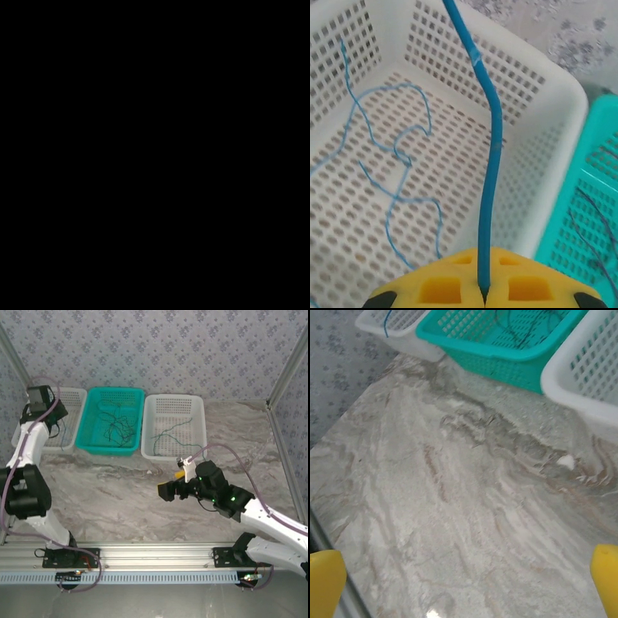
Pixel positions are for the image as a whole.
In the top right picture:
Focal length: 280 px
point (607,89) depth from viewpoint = 331 millimetres.
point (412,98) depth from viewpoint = 354 millimetres.
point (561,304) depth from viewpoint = 57 millimetres.
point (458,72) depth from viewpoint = 342 millimetres.
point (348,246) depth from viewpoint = 273 millimetres.
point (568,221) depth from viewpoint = 332 millimetres.
